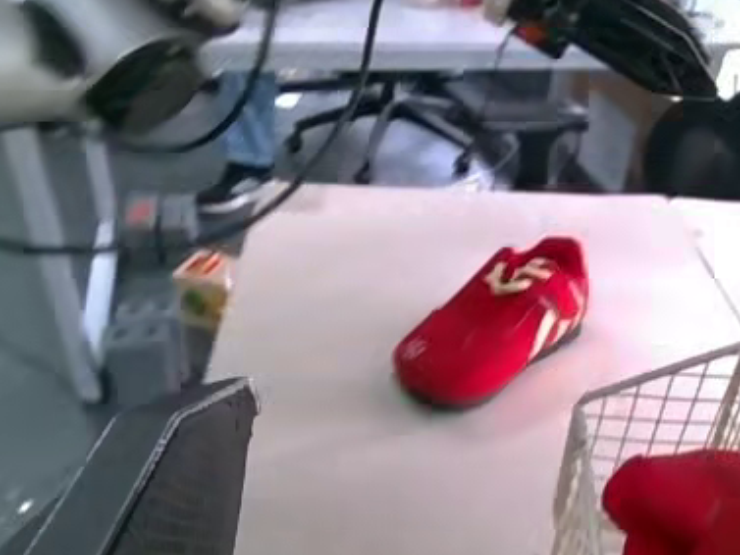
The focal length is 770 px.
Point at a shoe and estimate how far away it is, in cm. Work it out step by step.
Pixel: (517, 312)
Opposite edges: (464, 287), (532, 361)
Apparent span = sqrt((532 - 464)^2 + (361 - 287)^2) = 100 px
Actual span: about 6.6 cm
Depth = focal length * actual span / apparent span = 770 * 6.6 / 100 = 50.8 cm
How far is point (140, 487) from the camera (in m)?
0.07
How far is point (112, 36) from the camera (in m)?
0.35
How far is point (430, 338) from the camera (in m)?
0.47
